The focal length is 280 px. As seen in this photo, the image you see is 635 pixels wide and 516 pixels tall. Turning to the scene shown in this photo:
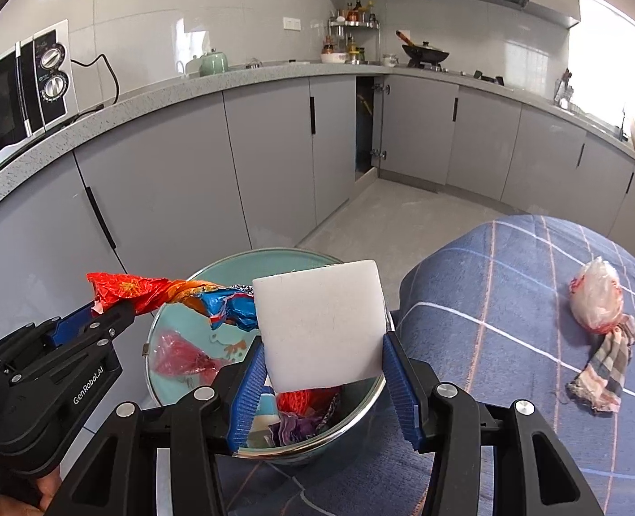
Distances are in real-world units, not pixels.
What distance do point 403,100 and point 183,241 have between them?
1463 mm

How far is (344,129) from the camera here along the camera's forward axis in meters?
1.17

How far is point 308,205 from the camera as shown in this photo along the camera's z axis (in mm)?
1148

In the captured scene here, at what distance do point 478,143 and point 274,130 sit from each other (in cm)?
122.7

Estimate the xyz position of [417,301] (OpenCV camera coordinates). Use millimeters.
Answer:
(87, 38, 228)

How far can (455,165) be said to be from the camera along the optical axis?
1495 mm

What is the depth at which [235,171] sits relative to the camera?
73.0 centimetres

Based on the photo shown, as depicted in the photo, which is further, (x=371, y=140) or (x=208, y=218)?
(x=371, y=140)

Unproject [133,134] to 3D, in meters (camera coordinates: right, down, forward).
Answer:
(-0.373, -0.256, 0.432)

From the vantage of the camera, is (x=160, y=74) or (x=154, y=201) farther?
(x=160, y=74)

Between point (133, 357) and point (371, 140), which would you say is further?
point (371, 140)

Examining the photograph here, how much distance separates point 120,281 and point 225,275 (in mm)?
158

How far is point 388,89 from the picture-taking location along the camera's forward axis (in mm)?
1421

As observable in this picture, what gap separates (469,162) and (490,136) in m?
0.23

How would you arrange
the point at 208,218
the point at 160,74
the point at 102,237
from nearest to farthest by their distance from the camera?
the point at 102,237 → the point at 208,218 → the point at 160,74

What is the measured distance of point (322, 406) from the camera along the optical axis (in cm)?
31.8

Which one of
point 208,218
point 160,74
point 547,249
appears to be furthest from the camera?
point 160,74

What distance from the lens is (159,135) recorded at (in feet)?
1.60

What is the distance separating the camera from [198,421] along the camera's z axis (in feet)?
0.20

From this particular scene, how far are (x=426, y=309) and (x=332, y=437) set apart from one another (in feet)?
0.41

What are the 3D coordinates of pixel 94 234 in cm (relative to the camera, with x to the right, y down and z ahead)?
(-45.3, -5.5, 42.8)

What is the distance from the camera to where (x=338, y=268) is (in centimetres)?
11.9

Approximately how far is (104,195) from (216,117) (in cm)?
33.5
